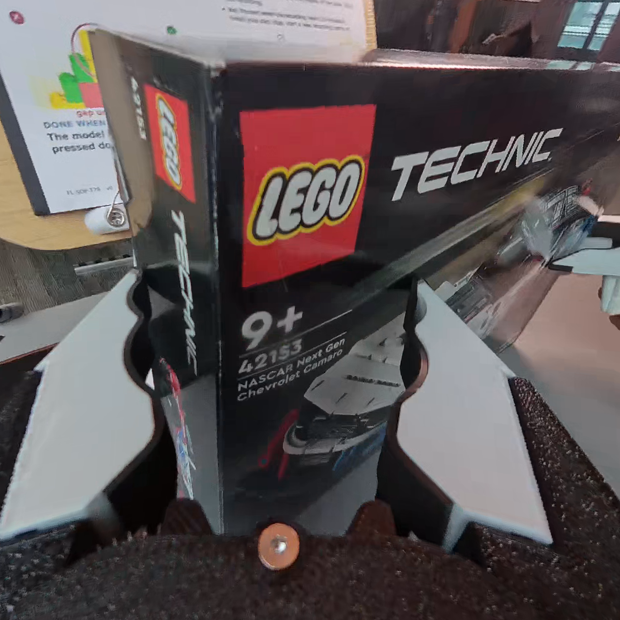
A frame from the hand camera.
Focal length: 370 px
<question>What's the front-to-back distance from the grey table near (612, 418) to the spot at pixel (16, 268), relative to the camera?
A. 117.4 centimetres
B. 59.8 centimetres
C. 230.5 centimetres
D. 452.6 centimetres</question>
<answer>A. 117.4 centimetres</answer>
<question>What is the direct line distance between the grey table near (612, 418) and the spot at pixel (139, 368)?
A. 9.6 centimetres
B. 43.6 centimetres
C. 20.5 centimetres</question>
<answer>B. 43.6 centimetres</answer>
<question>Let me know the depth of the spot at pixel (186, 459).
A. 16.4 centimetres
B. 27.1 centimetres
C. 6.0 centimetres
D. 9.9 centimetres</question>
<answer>A. 16.4 centimetres</answer>
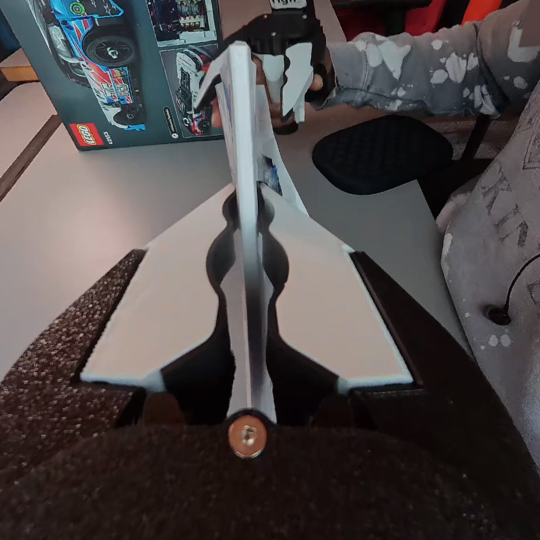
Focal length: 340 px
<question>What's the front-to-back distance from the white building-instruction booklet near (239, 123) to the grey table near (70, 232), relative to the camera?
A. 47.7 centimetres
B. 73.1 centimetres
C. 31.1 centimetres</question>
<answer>C. 31.1 centimetres</answer>
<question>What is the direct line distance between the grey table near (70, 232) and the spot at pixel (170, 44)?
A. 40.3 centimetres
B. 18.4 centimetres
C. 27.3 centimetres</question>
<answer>C. 27.3 centimetres</answer>
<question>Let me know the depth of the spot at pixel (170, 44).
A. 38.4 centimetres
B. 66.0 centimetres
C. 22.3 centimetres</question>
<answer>A. 38.4 centimetres</answer>
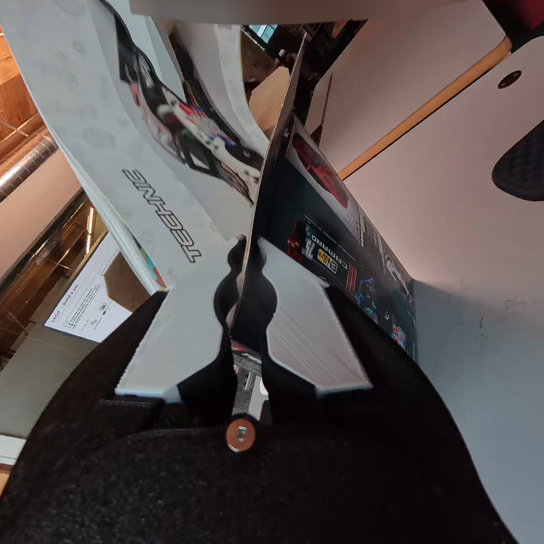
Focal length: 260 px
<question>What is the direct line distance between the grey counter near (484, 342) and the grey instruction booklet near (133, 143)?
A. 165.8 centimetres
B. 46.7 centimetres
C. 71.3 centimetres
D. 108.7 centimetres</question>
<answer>B. 46.7 centimetres</answer>
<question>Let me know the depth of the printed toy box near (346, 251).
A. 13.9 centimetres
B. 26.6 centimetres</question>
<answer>B. 26.6 centimetres</answer>
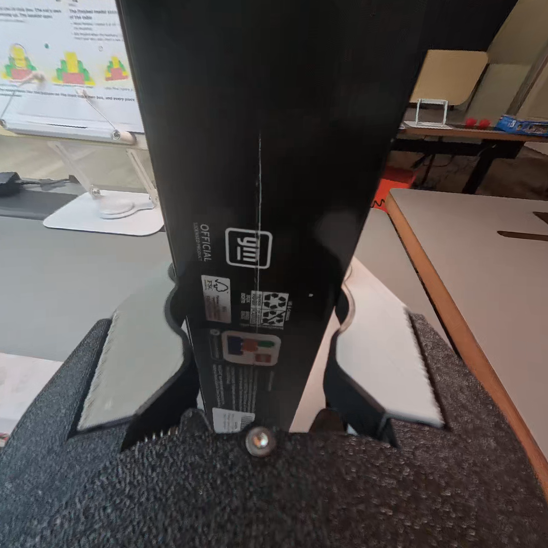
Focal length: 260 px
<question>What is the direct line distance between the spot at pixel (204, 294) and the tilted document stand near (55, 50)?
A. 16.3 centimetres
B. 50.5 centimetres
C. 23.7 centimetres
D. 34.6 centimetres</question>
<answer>B. 50.5 centimetres</answer>
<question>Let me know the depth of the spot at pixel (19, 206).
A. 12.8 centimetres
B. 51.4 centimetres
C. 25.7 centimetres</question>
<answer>B. 51.4 centimetres</answer>
